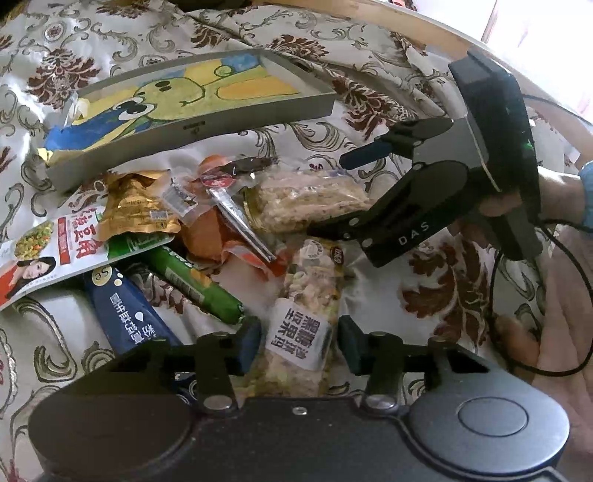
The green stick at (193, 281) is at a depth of 17 centimeters.
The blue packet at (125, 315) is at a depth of 13 centimeters.
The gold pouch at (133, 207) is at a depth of 18 centimeters.
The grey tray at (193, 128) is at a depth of 24 centimeters.
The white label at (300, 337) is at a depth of 13 centimeters.
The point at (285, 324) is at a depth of 13 centimeters.
